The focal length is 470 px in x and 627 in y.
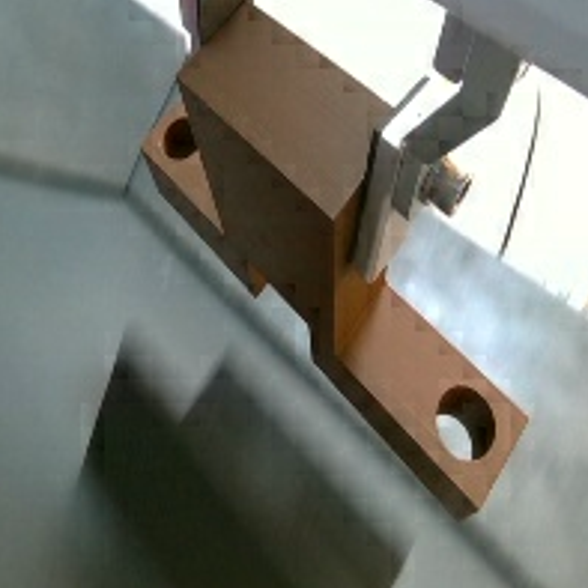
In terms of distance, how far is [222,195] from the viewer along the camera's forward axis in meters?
0.17

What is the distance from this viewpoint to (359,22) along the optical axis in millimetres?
754

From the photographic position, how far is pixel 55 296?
0.948 feet

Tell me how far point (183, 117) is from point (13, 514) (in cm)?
14.7

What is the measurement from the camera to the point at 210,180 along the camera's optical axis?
6.51 inches

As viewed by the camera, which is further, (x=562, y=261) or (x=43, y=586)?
(x=562, y=261)

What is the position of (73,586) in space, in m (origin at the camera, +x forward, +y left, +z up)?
(0.161, 0.077, -0.077)

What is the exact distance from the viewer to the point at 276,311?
437 mm

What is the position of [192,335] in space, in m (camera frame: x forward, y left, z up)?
(0.356, 0.078, -0.024)

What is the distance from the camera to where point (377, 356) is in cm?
17.8

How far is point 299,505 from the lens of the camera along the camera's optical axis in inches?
9.02

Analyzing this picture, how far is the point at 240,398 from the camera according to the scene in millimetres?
258

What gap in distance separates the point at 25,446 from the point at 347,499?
147mm

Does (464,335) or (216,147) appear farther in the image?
(464,335)

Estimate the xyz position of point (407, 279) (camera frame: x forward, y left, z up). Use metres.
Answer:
(0.449, -0.106, 0.011)

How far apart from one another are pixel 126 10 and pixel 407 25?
423 mm

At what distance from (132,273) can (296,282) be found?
258 millimetres

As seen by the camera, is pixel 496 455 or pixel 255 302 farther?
pixel 255 302

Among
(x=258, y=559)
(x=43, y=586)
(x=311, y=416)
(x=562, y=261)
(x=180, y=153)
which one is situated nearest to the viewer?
(x=43, y=586)

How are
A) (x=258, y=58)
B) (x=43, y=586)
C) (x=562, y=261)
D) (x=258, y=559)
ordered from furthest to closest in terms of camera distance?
(x=562, y=261)
(x=258, y=559)
(x=43, y=586)
(x=258, y=58)

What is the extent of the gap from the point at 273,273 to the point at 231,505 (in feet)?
0.29

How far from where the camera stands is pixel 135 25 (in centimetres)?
54.3

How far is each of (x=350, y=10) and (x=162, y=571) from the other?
734 millimetres
